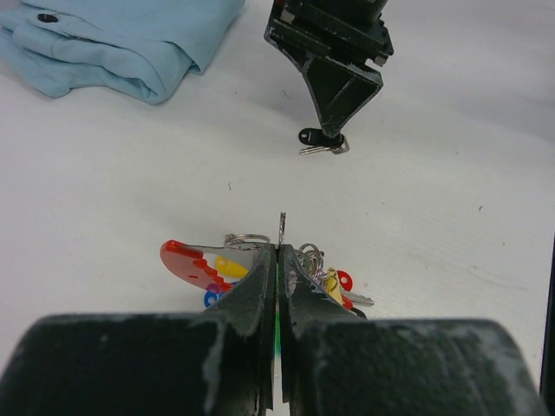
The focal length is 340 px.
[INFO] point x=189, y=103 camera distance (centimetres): 38.3
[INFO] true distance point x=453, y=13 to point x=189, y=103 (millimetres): 387
